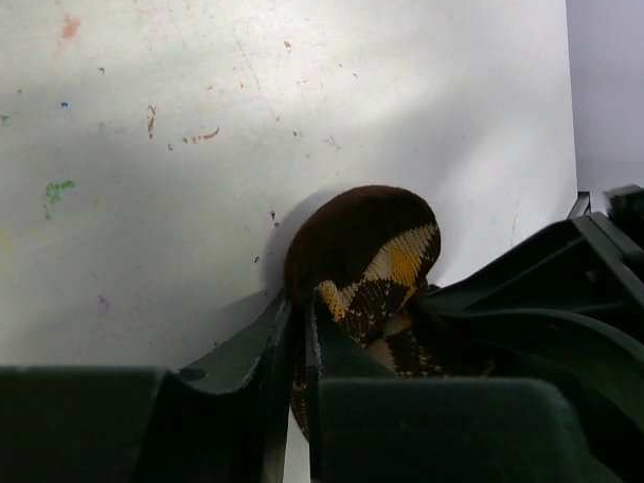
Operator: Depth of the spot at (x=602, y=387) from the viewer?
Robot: Approx. 95mm.
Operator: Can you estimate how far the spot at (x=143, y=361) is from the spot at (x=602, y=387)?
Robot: Approx. 116mm.
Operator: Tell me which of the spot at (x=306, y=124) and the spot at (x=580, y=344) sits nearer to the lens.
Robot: The spot at (x=580, y=344).
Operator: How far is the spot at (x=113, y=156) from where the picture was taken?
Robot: Approx. 107mm.
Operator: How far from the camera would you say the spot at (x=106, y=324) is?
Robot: Approx. 106mm.
